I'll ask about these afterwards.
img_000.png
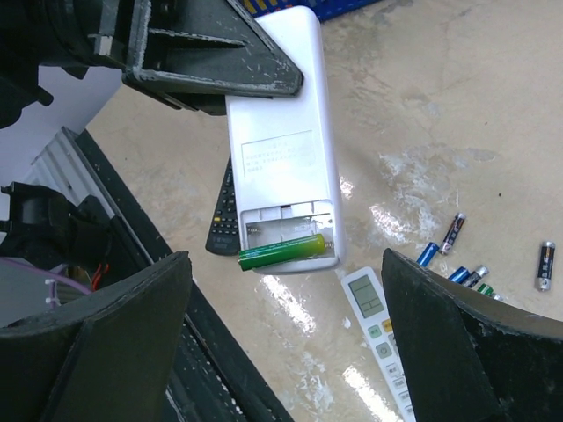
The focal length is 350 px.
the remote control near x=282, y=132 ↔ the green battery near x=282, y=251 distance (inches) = 2
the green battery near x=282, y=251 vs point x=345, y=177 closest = green battery near x=282, y=251
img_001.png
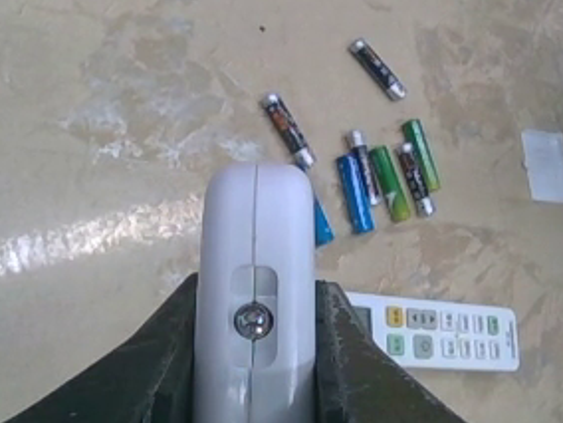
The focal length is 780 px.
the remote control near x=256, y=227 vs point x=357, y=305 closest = remote control near x=256, y=227
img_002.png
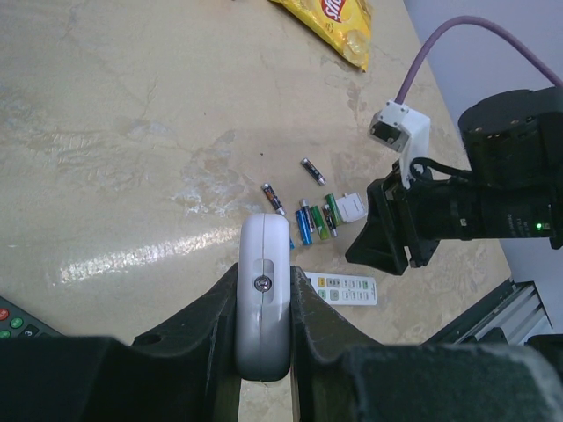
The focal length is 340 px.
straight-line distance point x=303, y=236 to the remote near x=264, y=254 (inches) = 12
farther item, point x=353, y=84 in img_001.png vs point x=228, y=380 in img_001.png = point x=353, y=84 in img_001.png
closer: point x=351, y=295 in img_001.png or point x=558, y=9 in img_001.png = point x=351, y=295 in img_001.png
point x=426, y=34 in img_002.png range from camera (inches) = 30
